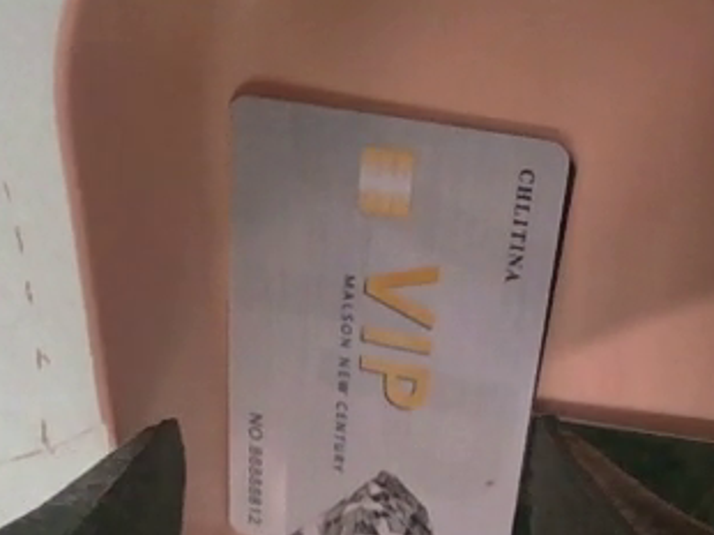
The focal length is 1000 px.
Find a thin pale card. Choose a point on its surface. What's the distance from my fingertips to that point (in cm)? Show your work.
Where the fingertips would meet: pixel (355, 450), depth ≈ 14.9 cm
Thin pale card: pixel (395, 220), depth ≈ 15.7 cm
Forward = object depth - fingertip depth = 15.7 - 14.9 = 0.8 cm
Right of the fingertips ≈ 0.6 cm
Down from the fingertips ≈ -3.5 cm
Straight-line distance = sqrt(forward^2 + right^2 + down^2) = sqrt(0.8^2 + 0.6^2 + (-3.5)^2) = 3.6 cm
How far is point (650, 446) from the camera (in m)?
0.160
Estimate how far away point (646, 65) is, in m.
0.135
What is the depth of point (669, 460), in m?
0.160
